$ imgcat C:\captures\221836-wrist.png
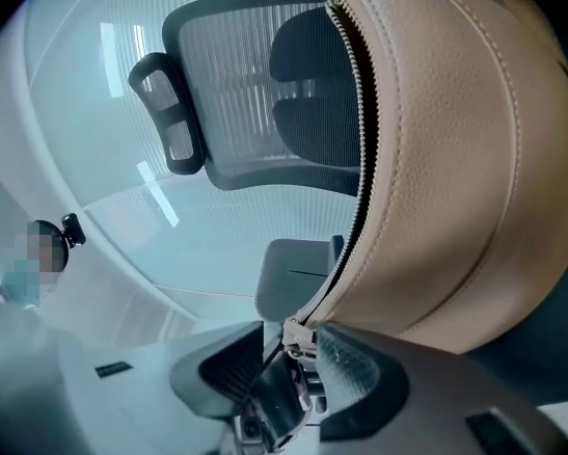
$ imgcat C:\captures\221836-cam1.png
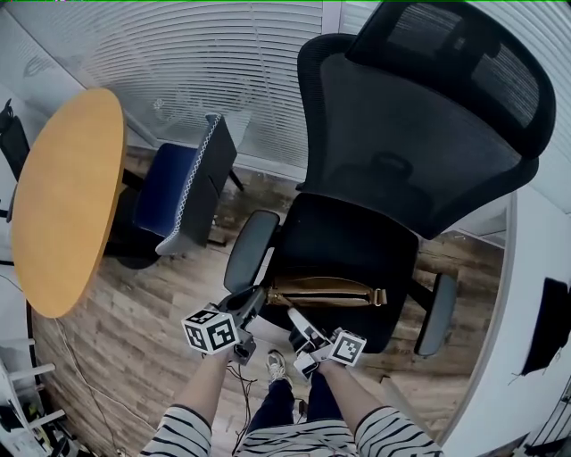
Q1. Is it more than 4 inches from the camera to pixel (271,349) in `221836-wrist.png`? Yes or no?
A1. Yes

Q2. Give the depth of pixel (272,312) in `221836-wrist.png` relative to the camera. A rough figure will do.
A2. 14 inches

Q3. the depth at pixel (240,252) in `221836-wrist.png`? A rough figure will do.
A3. 36 inches

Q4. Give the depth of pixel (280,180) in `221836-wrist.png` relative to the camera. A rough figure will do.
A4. 16 inches

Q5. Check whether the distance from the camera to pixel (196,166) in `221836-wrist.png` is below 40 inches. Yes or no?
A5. Yes

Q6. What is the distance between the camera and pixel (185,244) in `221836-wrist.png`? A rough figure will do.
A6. 36 inches

